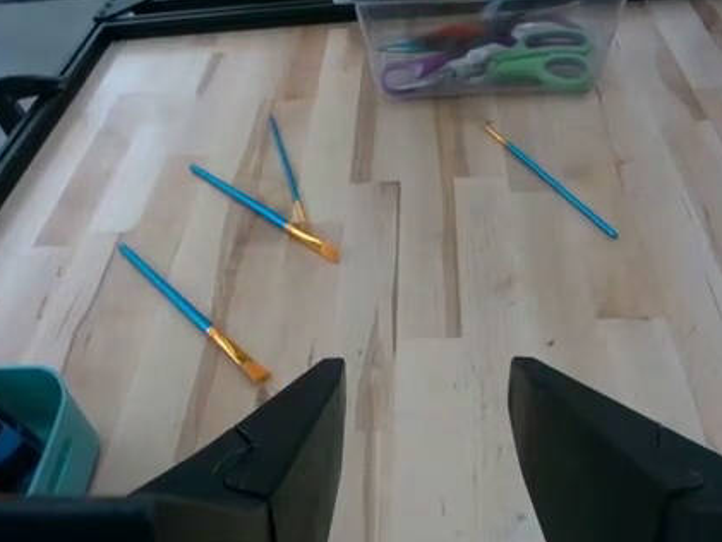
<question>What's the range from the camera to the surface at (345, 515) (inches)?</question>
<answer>The camera is 11.8 inches from the surface at (345, 515).</answer>
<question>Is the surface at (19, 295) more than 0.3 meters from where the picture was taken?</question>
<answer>Yes.</answer>
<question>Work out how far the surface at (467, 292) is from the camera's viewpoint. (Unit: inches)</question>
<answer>That's 15.2 inches.</answer>
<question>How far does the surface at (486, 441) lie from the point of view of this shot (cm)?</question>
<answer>31.6 centimeters, roughly.</answer>
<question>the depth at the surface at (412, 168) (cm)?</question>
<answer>47.5 centimeters or so.</answer>
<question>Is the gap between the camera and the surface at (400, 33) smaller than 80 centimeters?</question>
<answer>Yes.</answer>
